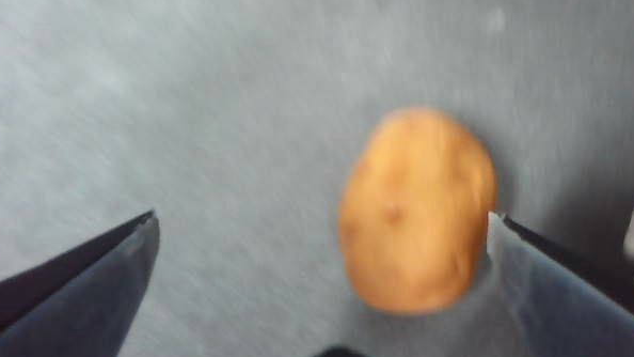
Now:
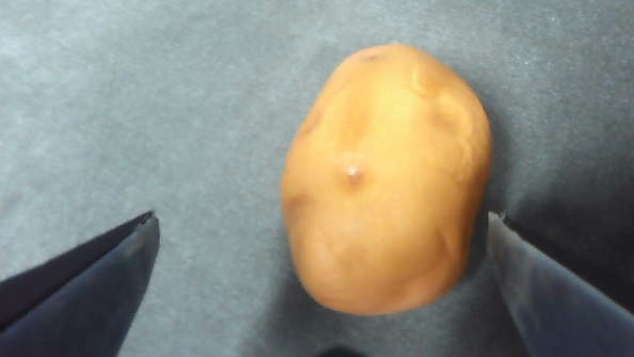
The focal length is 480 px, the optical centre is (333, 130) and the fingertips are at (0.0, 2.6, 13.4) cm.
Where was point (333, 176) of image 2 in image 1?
[379, 213]
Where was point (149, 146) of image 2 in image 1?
[227, 169]
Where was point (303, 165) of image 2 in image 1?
[357, 202]
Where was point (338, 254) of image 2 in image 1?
[381, 270]
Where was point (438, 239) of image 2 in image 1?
[452, 262]
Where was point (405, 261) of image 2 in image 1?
[428, 276]
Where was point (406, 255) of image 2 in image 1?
[429, 272]
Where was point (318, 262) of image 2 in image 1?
[365, 275]
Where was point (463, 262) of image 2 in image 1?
[470, 279]
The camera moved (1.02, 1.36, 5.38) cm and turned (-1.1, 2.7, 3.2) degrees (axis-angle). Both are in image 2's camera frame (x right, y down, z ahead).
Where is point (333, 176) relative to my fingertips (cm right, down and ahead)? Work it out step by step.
Same point in image 1: (379, 213)
Lens distortion: small
Corrected for the turn = (379, 213) rotated by (1.1, -2.7, -3.2) degrees = (360, 201)
Disparity in x = 360 - 333 = 27 px
Pixels from centre = 360 - 333 = 27 px
Depth = (focal length · move right - pixels from centre · move ahead) / disparity = (480 · 1.02 - 27 · 5.38) / 27 = (489.6 - 145.26) / 27 = 344.34 / 27 = 12.8 cm
Right of the camera = (x - centre x) · depth / focal length = (333 - 333) · 12.8 / 480 = 0.0 cm
Down from the camera = (y - centre y) · depth / focal length = (176 - 130) · 12.8 / 480 = 1.2 cm
From the fingertips = (right, down, depth) - fingertips = (0.0, 1.2, 12.8) - (0.0, 2.6, 13.4) = (0.0, -1.4, -0.6) cm
Would closing now pinch that exact spot? maybe
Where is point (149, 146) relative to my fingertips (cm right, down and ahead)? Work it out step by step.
Same point in image 1: (227, 169)
Lens distortion: small
Corrected for the turn = (227, 169) rotated by (1.1, -2.7, -3.2) degrees = (205, 167)
Disparity in x = 205 - 149 = 56 px
Pixels from centre = 205 - 333 = -128 px
Depth = (focal length · move right - pixels from centre · move ahead) / disparity = (480 · 1.02 - (-128) · 5.38) / 56 = (489.6 - (-688.64)) / 56 = 1178.24 / 56 = 21.0 cm
Right of the camera = (x - centre x) · depth / focal length = (149 - 333) · 21.0 / 480 = -8.1 cm
Down from the camera = (y - centre y) · depth / focal length = (146 - 130) · 21.0 / 480 = 0.7 cm
From the fingertips = (right, down, depth) - fingertips = (-8.1, 0.7, 21.0) - (0.0, 2.6, 13.4) = (-8.1, -1.9, 7.6) cm
Would closing now pinch that exact spot? no
